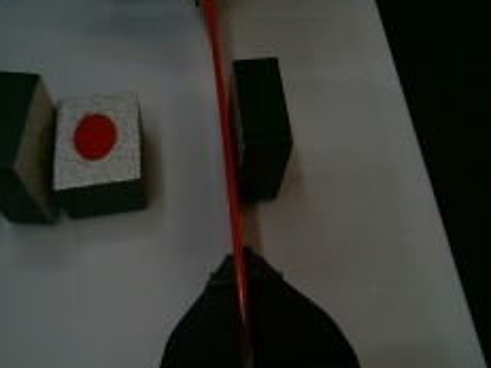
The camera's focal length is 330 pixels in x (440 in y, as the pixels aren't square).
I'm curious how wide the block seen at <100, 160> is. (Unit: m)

Just about 0.03 metres.

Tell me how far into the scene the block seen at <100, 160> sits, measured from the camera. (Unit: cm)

The depth is 12 centimetres.

